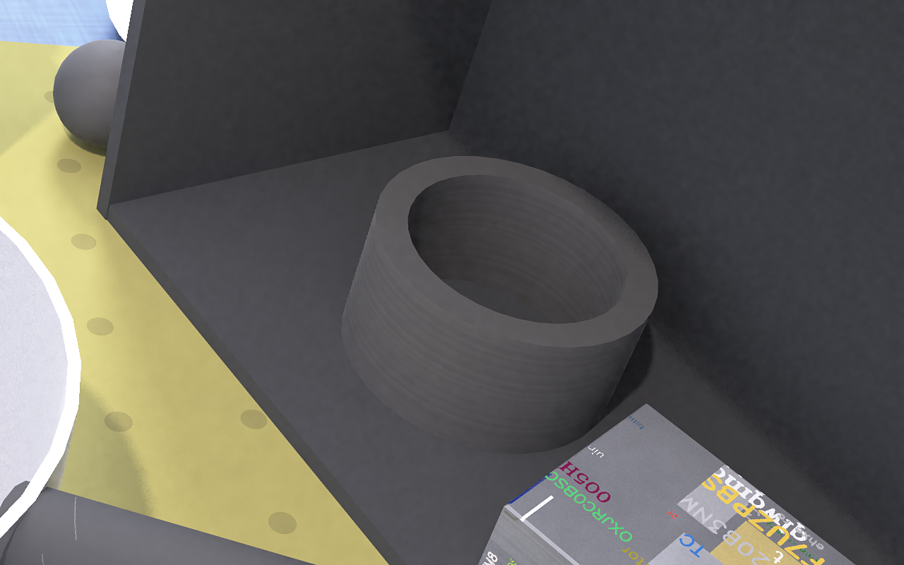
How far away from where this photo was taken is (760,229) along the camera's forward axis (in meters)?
0.538

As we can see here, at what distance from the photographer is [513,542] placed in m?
0.457

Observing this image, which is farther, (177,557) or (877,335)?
(877,335)

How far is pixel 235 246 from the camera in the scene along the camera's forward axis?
21.80 inches

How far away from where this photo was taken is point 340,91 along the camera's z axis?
0.591m

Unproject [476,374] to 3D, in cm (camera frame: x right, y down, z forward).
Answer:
(0.8, 2.9, 49.0)

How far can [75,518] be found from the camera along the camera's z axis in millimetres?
327

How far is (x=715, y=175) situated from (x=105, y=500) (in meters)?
0.235

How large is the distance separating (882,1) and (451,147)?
0.687 ft

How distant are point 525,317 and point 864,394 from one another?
4.84 inches

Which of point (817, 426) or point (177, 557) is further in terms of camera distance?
point (817, 426)

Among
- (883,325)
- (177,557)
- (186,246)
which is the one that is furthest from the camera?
(186,246)

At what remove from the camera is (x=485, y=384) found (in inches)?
19.37

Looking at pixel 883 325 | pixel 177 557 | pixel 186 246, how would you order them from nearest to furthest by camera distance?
pixel 177 557, pixel 883 325, pixel 186 246

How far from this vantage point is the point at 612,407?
0.544m

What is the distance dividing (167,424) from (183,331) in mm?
44

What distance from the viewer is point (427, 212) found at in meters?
0.542

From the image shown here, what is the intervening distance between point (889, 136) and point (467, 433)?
0.163 m

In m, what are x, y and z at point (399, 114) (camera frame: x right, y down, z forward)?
(-0.021, -0.067, 0.623)

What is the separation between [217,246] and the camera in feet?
1.808

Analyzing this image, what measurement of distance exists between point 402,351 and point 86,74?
162 mm

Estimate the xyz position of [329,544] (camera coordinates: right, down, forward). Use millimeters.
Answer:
(-37, 78, 470)
